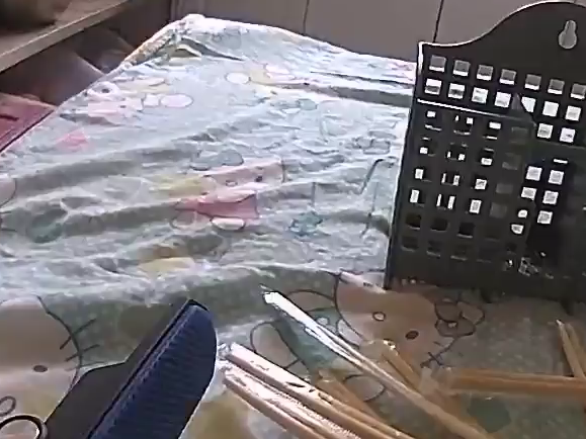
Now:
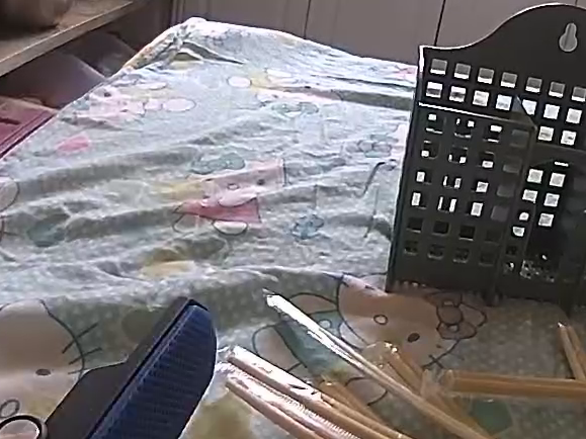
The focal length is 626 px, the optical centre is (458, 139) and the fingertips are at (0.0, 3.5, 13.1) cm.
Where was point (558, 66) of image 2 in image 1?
[557, 63]
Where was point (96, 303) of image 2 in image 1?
[94, 300]
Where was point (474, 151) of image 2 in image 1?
[473, 148]
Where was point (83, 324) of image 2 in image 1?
[80, 320]
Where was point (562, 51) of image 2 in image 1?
[561, 48]
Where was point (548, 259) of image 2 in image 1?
[547, 256]
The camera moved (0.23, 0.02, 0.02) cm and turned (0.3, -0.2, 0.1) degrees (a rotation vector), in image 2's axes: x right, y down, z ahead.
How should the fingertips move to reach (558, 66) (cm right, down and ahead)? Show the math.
Match in image 1: (557, 63)
Lens distortion: small
With the camera's turn undone = (557, 63) rotated by (-0.3, 0.2, -0.1) degrees = (559, 66)
Shift in x = 559 - 558 = 1 px, too small to triangulate
Estimated depth ≈ 37.7 cm
Right of the camera = (x - centre x) · depth / focal length = (558 - 458) · 37.7 / 626 = 6.0 cm
Down from the camera = (y - centre y) · depth / focal length = (66 - 139) · 37.7 / 626 = -4.4 cm
From the fingertips = (right, down, depth) - fingertips = (6.0, -4.4, 37.7) - (0.0, 3.5, 13.1) = (6.0, -7.9, 24.6) cm
Between the fingers? no
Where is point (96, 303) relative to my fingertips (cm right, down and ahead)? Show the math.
Match in image 1: (94, 300)
Lens distortion: too large to triangulate
Estimated depth ≈ 23.8 cm
Right of the camera ≈ -16.1 cm
Down from the camera ≈ 7.3 cm
From the fingertips = (right, down, depth) - fingertips = (-16.1, 7.3, 23.8) - (0.0, 3.5, 13.1) = (-16.1, 3.8, 10.7) cm
Between the fingers? no
